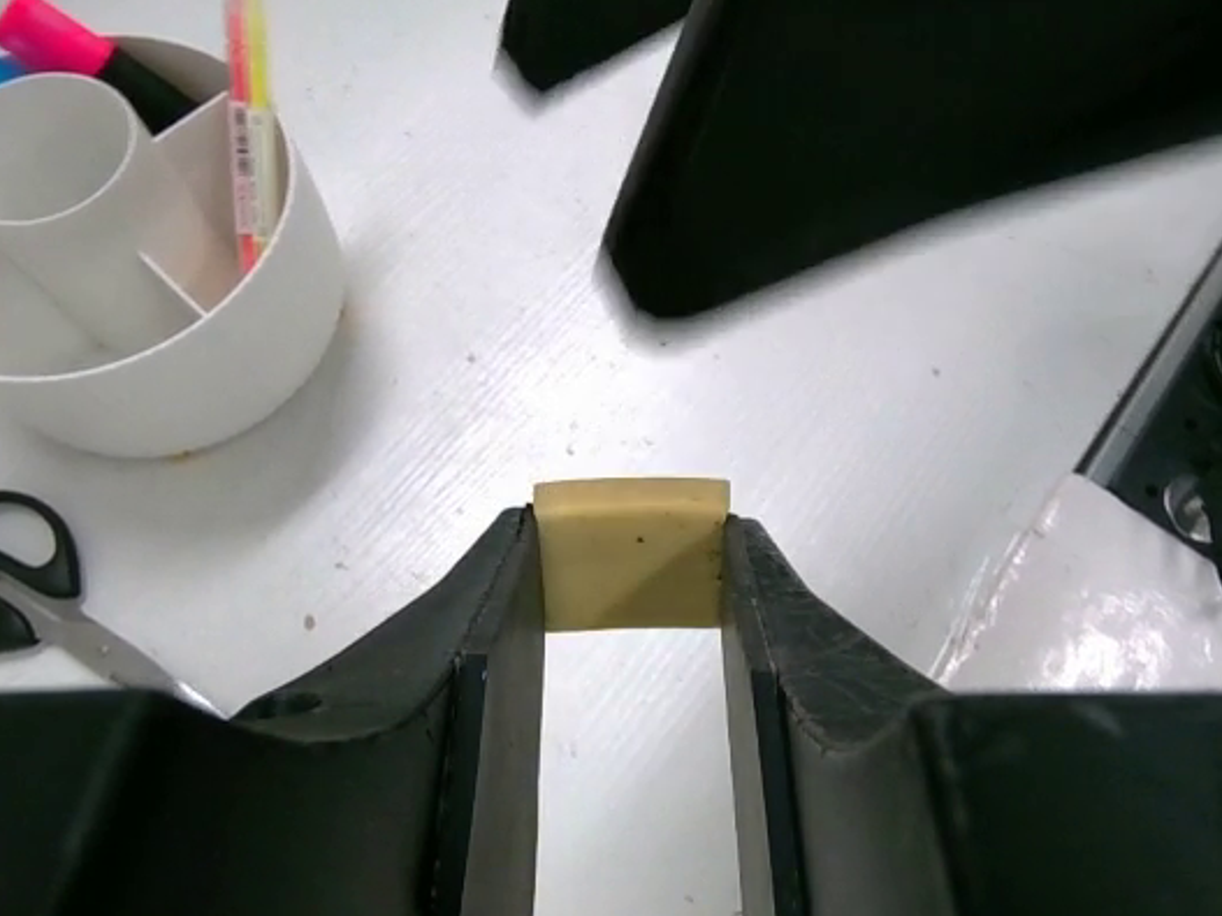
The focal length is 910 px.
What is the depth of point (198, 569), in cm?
36.0
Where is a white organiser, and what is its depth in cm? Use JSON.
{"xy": [253, 330], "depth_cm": 31.9}
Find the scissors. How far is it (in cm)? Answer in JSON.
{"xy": [33, 601], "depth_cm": 34.7}
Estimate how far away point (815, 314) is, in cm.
42.1
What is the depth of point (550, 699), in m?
0.076
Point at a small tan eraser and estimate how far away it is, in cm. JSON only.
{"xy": [594, 571], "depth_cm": 11.4}
